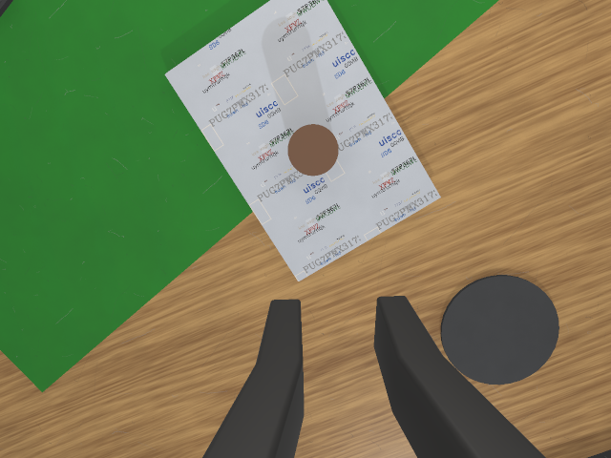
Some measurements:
Compare the point at 181,50 with the cylinder at 313,150: which one is closer to the camera? Answer: cylinder at 313,150
What depth would a depth sensor at the camera report for the coaster at 499,329, in metres? No need to be exact. Number only. Answer: 0.36
From this vantage point, how far off is the book at 287,92, in metres? No need to be exact. Number only. Answer: 0.33
Depth reading at the point at 572,228, in metres? No need to be exact. Number only. Answer: 0.35
How far is the coaster at 499,329 away from the cylinder at 313,150, in metres? No need to be exact. Number only. Answer: 0.23
How far off is the point at 481,78 from whoever took this picture, in metres? No need to be exact. Number only. Answer: 0.33
Not the pixel distance, the real one: how far is the book at 287,92 from the point at 468,273, in metres? No need to be exact. Number only. Answer: 0.22
